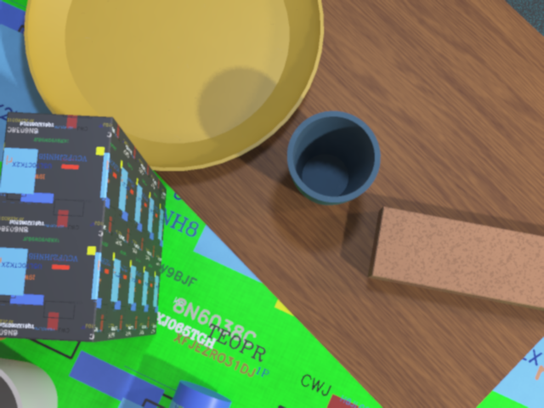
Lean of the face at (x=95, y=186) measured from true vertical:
90°
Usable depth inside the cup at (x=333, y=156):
8 centimeters
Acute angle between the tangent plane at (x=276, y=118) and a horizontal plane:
44°
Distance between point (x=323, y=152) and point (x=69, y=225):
28 centimeters
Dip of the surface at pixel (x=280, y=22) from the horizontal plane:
0°
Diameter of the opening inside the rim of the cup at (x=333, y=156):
6 centimeters
